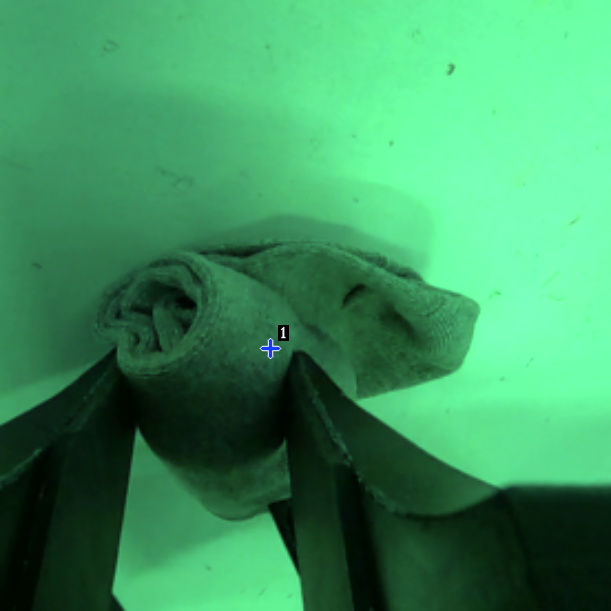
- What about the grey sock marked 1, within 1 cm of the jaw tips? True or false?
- false
